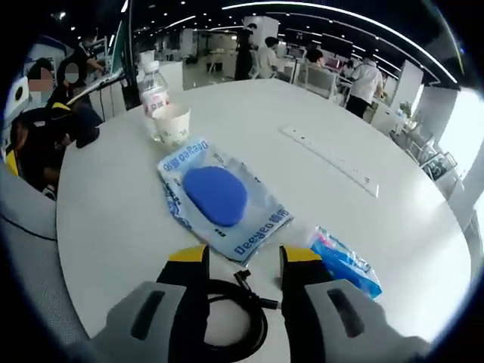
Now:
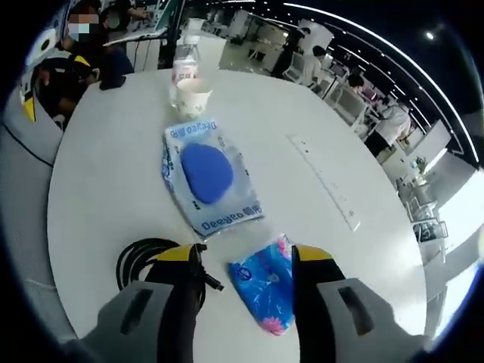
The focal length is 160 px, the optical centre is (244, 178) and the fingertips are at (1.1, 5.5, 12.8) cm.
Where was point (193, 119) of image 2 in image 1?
[181, 146]
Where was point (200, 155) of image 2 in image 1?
[202, 179]
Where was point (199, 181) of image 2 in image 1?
[212, 207]
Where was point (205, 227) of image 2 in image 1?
[239, 251]
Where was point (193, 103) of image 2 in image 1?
[176, 130]
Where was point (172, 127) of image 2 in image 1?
[162, 161]
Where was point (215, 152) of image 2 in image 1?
[217, 170]
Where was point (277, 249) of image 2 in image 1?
[322, 244]
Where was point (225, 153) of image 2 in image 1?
[227, 168]
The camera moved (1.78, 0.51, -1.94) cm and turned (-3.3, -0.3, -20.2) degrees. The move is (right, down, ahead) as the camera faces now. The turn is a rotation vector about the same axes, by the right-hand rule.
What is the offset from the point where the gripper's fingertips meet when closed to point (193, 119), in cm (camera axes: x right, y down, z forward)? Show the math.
Match in image 1: (181, 146)
Lens distortion: small
Corrected for the turn = (181, 146) rotated by (3.3, 0.3, 20.2) degrees = (198, 116)
Parallax in x = 198 - 193 = 5 px, too small to triangulate
Estimated depth ~ 29.7 cm
Right of the camera ~ -10.2 cm
Down from the camera ~ -11.8 cm
Offset = (right, down, depth) - fingertips = (-10.2, -11.8, 29.7) - (1.1, 5.5, 12.8) = (-11.3, -17.3, 16.9) cm
Would closing now pinch that exact spot? no
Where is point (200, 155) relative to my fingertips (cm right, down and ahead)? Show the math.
Match in image 1: (202, 179)
Lens distortion: small
Corrected for the turn = (202, 179) rotated by (3.3, 0.3, 20.2) degrees = (207, 156)
Parallax in x = 207 - 200 = 7 px, too small to triangulate
Estimated depth ~ 25.6 cm
Right of the camera ~ -7.3 cm
Down from the camera ~ -3.8 cm
Offset = (right, down, depth) - fingertips = (-7.3, -3.8, 25.6) - (1.1, 5.5, 12.8) = (-8.4, -9.3, 12.8) cm
Would closing now pinch that exact spot? no
